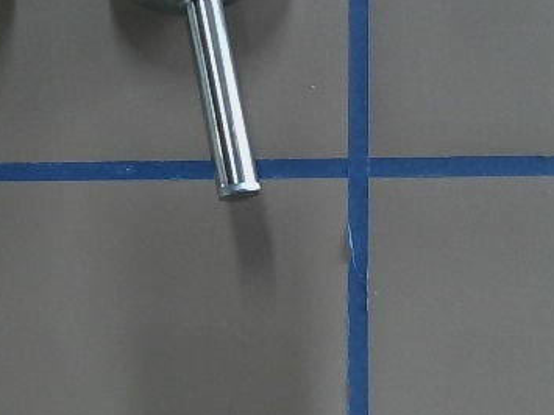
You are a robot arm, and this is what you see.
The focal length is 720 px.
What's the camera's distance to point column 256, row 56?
The z-distance from the camera to point column 256, row 56 is 36.7 centimeters.
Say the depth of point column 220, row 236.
From where the picture was taken, point column 220, row 236 is about 36.6 centimeters away.
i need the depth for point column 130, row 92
Point column 130, row 92 lies at roughly 37.5 centimeters from the camera.
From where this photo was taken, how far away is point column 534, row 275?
The depth at point column 534, row 275 is 34.6 centimeters.
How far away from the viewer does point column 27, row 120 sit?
The camera sees point column 27, row 120 at a depth of 38.2 centimeters.
